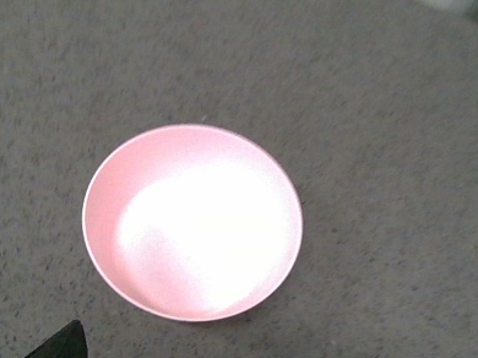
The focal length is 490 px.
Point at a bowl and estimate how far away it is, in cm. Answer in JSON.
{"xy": [193, 217], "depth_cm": 31.7}
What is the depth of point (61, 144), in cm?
32.6
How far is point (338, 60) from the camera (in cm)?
40.4
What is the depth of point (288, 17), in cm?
41.7
